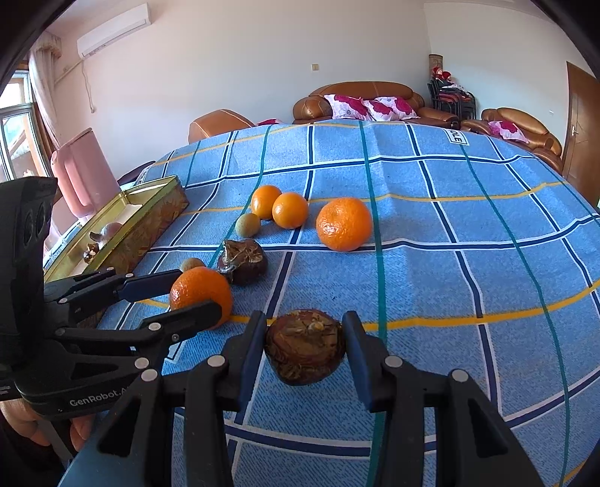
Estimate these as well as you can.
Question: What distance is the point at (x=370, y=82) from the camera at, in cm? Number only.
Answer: 226.7

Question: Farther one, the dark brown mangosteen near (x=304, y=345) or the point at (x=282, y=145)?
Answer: point at (x=282, y=145)

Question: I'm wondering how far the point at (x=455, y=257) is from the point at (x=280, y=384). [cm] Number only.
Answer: 17.2

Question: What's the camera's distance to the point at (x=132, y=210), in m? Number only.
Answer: 0.370

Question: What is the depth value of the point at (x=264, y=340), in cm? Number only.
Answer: 11.0

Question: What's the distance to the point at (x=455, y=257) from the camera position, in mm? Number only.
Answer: 170

